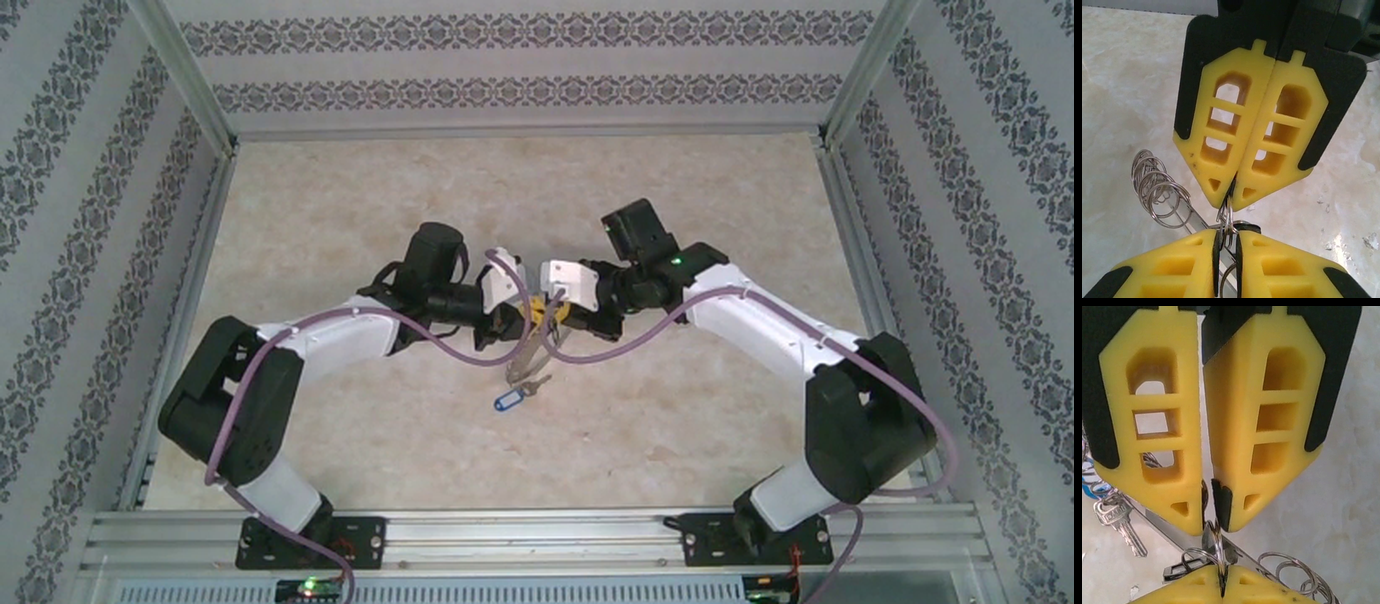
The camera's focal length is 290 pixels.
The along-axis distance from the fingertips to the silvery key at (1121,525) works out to 10.5 cm.
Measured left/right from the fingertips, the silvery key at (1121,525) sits 7.4 cm to the left.
